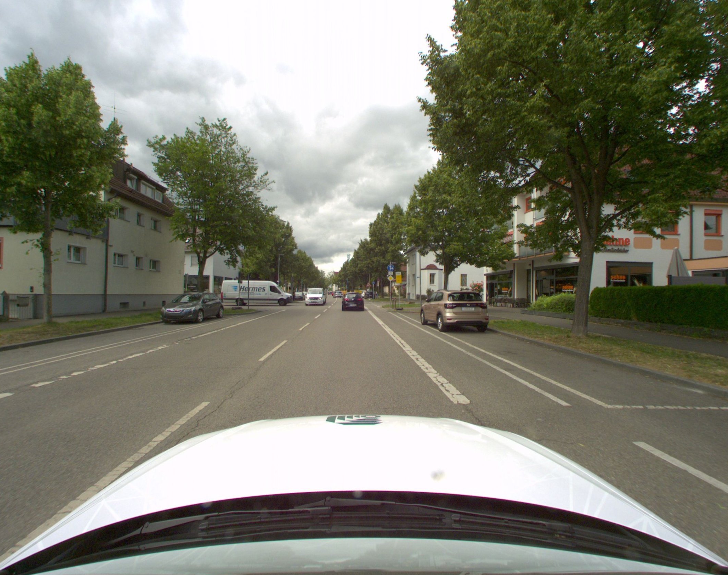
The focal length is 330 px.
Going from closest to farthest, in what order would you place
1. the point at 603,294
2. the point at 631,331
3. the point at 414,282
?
1. the point at 631,331
2. the point at 603,294
3. the point at 414,282

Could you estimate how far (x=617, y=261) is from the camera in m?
20.7

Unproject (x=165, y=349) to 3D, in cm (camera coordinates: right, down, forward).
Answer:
(-528, 161, 854)

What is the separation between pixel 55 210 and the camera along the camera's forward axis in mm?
11725

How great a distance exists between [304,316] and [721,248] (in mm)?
25873

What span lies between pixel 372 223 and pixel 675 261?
36.5 m

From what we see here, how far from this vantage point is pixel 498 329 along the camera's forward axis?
12278mm

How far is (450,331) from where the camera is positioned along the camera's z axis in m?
12.6

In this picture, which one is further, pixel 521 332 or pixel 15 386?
pixel 521 332

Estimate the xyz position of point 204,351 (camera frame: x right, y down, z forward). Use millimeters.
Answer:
(-3987, 1586, 8089)

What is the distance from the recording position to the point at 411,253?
53191 mm

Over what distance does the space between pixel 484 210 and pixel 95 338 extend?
46.9ft

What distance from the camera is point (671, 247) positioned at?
21.1 metres

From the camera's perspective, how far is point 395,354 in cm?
795

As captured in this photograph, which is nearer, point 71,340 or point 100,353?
point 100,353

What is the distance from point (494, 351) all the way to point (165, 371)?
23.9ft

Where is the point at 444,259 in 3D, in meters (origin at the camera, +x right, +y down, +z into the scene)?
(5.44, -1.85, 23.02)

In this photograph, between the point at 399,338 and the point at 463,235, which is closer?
the point at 399,338

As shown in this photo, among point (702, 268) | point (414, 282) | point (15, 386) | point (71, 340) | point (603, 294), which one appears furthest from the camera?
point (414, 282)

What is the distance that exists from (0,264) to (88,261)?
358 cm

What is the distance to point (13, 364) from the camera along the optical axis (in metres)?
6.71

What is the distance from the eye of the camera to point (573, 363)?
7.06 metres

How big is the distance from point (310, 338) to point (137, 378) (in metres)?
5.52
